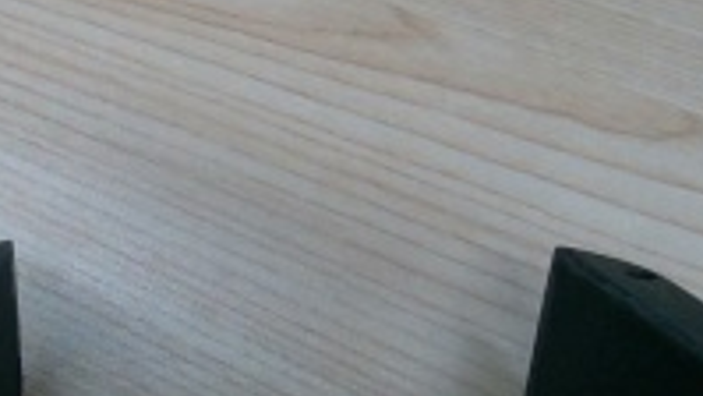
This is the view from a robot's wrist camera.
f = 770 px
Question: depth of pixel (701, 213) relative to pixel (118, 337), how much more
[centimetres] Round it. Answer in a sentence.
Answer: The front-to-back separation from pixel (118, 337) back to pixel (701, 213) is 3 centimetres.

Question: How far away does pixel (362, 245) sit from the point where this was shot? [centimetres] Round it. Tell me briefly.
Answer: Judging by eye, pixel (362, 245) is 12 centimetres from the camera.

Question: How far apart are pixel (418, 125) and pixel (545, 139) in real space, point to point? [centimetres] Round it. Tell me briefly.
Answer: Between pixel (418, 125) and pixel (545, 139), the distance is 2 centimetres.

